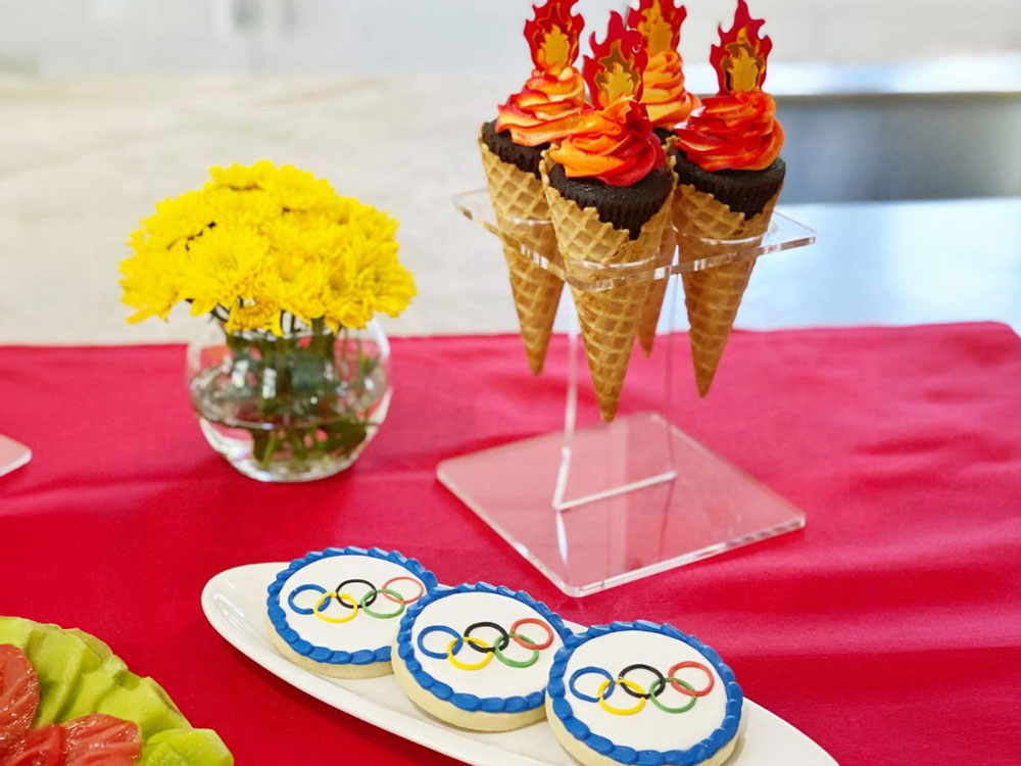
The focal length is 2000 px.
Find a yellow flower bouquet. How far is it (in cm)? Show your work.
Location: (277, 315)
Edges: (228, 168), (332, 471)
Span in the image = √((332 − 228)² + (471 − 168)²) = 320 px
Actual span ≈ 18.7 cm
Distance = focal length × actual span / span in the image = 2000 × 18.7 / 320 = 116.9 cm
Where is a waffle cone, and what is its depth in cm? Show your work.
Location: (606, 302)
Edges: (545, 159), (615, 415)
Span in the image = √((615 − 545)² + (415 − 159)²) = 265 px
Actual span ≈ 14.4 cm
Distance = focal length × actual span / span in the image = 2000 × 14.4 / 265 = 108.7 cm
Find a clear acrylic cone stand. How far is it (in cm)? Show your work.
Location: (624, 460)
Edges: (596, 591), (648, 260)
Span in the image = √((648 − 596)² + (591 − 260)²) = 335 px
Actual span ≈ 20.0 cm
Distance = focal length × actual span / span in the image = 2000 × 20.0 / 335 = 119.4 cm
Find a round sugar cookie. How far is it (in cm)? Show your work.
Location: (478, 656)
Edges: (392, 654), (551, 658)
Span in the image = √((551 − 392)² + (658 − 654)²) = 159 px
Actual span ≈ 7.8 cm
Distance = focal length × actual span / span in the image = 2000 × 7.8 / 159 = 98.1 cm
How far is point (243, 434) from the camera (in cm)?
118.0
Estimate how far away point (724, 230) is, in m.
1.104
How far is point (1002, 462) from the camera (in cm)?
122.6
